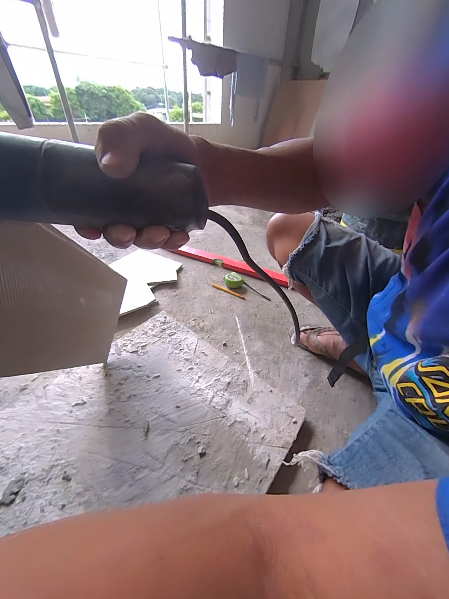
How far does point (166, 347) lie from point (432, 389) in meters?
0.53

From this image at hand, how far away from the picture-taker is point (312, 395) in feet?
1.81

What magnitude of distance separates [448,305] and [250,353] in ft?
1.59

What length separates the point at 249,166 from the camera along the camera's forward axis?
264 millimetres

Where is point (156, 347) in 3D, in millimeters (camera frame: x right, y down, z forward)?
(-180, 126, 615)

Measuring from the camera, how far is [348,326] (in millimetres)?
447

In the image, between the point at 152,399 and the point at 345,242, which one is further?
the point at 152,399

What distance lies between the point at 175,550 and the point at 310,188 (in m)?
0.36

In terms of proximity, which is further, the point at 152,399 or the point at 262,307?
the point at 262,307

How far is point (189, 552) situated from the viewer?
88 mm

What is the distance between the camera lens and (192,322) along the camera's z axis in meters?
0.72

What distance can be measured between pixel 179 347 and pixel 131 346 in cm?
12.6

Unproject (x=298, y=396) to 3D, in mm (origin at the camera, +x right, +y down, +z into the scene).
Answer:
(174, 229, 547)

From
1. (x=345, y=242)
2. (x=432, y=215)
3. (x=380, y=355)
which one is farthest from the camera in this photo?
(x=345, y=242)

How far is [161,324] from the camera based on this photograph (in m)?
0.67

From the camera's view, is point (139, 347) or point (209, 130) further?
point (209, 130)

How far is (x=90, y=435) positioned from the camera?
1.465ft

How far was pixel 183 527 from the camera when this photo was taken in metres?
0.10

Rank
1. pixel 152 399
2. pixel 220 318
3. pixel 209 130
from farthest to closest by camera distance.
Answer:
1. pixel 209 130
2. pixel 220 318
3. pixel 152 399

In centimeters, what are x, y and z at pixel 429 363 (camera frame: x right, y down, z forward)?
(18.1, 5.6, 20.6)

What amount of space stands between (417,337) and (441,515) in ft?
0.60

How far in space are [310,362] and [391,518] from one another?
1.830 ft

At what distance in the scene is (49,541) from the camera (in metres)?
0.09
